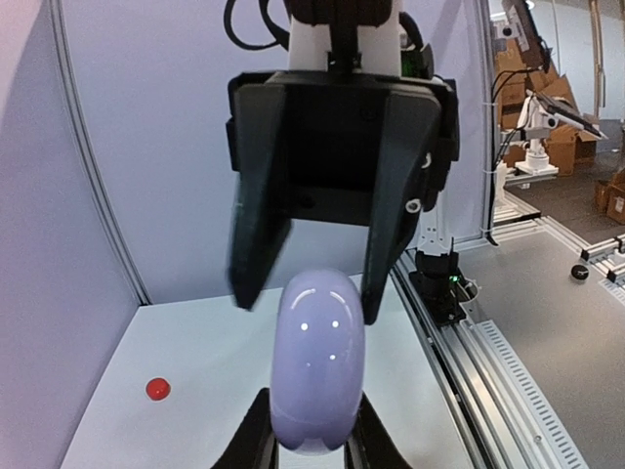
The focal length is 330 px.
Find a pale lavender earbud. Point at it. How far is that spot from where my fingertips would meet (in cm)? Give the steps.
Where the fingertips would meet: at (310, 402), depth ≈ 9.3 cm
Pale lavender earbud: at (317, 373), depth ≈ 6.3 cm
Ahead = object depth - fingertip depth = 6.3 - 9.3 = -3.0 cm
Right of the fingertips ≈ 0.1 cm
Down from the fingertips ≈ -2.4 cm
Straight-line distance = √(ahead² + right² + down²) = √((-3.0)² + 0.1² + (-2.4)²) = 3.8 cm
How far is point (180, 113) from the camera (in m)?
0.707
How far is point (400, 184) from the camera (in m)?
0.094
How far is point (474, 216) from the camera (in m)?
0.867
